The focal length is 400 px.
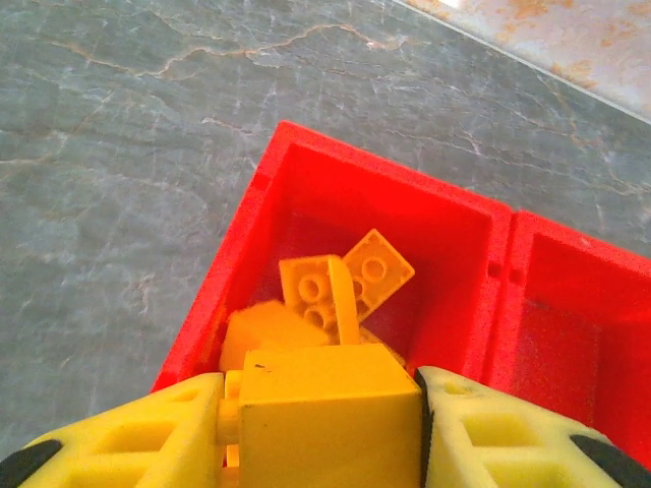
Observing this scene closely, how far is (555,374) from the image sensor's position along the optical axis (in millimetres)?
245

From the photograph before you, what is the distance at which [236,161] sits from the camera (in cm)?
26.6

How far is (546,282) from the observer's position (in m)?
0.23

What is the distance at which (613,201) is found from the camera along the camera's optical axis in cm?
29.7

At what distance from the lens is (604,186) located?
0.30m

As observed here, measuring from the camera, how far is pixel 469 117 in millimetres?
304

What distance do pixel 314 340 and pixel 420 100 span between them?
0.21 metres

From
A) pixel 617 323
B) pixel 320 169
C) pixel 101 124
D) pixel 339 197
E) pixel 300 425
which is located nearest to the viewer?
pixel 300 425

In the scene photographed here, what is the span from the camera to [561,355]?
249mm

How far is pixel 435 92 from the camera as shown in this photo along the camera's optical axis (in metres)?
0.31

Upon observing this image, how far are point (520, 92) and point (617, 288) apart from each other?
0.608 ft

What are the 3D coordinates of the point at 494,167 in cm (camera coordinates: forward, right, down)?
(29.2, 12.8, -5.7)

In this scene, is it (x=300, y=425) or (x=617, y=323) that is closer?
(x=300, y=425)

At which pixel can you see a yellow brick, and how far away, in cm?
[328,394], 7.5 cm

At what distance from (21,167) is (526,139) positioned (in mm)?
349

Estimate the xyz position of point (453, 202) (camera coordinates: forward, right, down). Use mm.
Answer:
(187, 62, -20)

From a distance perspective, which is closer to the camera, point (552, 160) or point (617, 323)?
point (617, 323)

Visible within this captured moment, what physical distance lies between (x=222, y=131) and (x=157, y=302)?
12.1 cm
